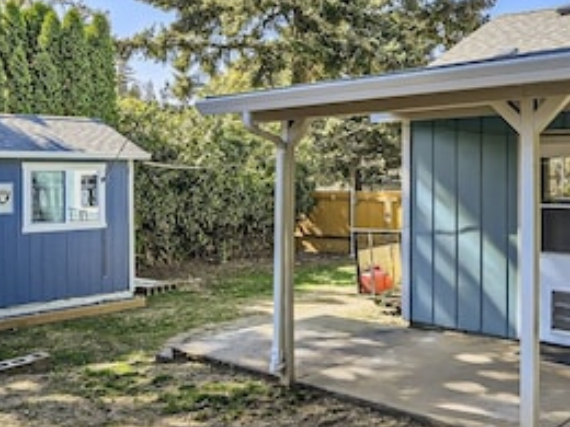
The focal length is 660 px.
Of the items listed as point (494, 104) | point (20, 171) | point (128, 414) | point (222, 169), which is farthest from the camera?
point (222, 169)

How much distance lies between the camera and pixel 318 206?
13881 millimetres

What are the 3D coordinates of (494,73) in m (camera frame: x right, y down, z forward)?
(1.13, -0.76, 3.45)

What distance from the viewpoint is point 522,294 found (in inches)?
145

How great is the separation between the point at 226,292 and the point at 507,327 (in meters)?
4.22

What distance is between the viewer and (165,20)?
43.6 feet

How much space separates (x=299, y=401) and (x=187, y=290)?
4.94m

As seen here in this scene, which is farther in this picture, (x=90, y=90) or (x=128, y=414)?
(x=90, y=90)

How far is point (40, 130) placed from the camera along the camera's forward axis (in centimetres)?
846

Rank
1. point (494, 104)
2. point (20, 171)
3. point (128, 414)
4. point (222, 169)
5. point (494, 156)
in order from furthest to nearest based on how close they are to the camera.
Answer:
point (222, 169) → point (20, 171) → point (494, 156) → point (128, 414) → point (494, 104)

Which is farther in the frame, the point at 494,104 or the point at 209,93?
the point at 209,93

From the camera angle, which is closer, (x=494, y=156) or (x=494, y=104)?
(x=494, y=104)

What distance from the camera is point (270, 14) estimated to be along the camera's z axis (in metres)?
12.8

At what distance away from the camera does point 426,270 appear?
262 inches

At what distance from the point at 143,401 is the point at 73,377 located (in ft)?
3.09

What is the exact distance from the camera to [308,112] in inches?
192

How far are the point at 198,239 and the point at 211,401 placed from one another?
710cm

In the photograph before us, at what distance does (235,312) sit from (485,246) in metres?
3.07

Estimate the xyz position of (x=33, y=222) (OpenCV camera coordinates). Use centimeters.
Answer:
(-291, 8, 777)

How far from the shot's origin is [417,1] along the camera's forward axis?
43.9ft

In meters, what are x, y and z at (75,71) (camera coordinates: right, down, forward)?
(-4.17, -2.88, 13.17)

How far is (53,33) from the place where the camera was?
1298 centimetres

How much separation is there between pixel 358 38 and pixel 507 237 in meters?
7.19
